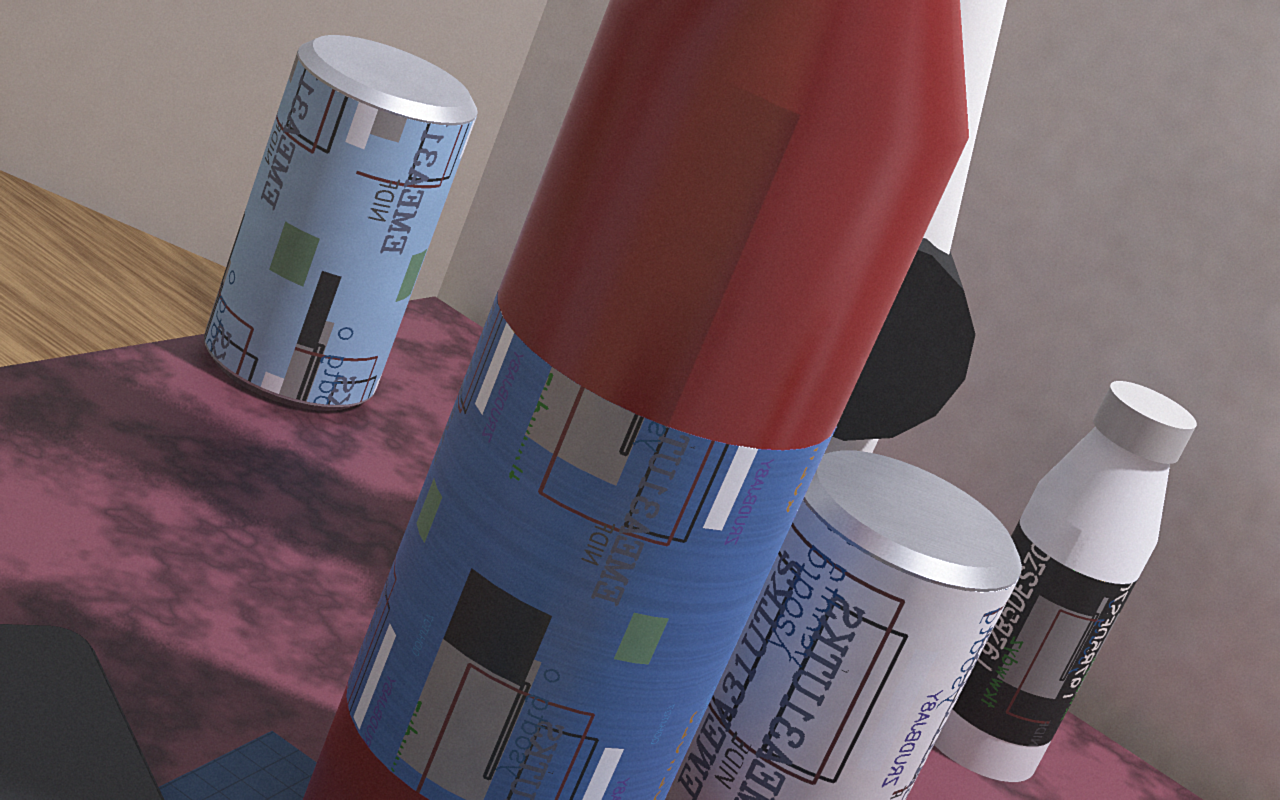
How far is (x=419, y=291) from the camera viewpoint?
317.5cm

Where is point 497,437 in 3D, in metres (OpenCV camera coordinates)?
(-0.033, 0.009, 0.514)

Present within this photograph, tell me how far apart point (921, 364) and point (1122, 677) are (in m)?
0.233

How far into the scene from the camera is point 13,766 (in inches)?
21.37

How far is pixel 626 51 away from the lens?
1.588 feet

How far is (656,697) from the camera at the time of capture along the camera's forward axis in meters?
0.531

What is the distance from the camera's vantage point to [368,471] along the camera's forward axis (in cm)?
77.3

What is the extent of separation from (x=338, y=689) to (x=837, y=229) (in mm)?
241

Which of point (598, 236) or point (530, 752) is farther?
point (530, 752)

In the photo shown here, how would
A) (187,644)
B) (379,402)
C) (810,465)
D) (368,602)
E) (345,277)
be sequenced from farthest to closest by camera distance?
(379,402)
(345,277)
(368,602)
(187,644)
(810,465)

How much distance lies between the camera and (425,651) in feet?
1.750

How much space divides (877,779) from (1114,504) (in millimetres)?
156

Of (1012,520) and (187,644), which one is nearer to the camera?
(187,644)

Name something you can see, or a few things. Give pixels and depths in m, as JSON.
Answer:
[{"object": "bottle", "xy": [1068, 582], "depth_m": 0.715}]

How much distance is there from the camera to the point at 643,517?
504 millimetres

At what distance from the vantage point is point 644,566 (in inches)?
20.07

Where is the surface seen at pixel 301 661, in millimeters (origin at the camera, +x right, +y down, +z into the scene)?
(-99, 77, 649)

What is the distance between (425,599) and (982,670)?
0.866ft
